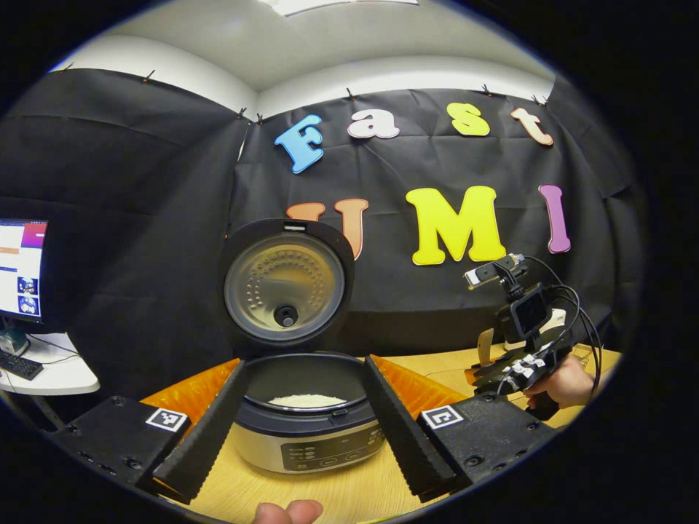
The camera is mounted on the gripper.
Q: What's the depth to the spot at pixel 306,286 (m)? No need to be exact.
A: It's roughly 0.36 m from the lens.
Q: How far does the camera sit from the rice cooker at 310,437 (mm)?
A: The depth is 141 mm.
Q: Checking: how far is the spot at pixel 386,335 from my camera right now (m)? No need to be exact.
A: 0.73 m.
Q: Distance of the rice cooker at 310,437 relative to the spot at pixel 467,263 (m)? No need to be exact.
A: Approximately 0.70 m.
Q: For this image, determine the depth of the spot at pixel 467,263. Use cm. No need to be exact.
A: Approximately 68 cm.
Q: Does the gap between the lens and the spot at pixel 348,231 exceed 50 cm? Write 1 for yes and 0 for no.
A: 1
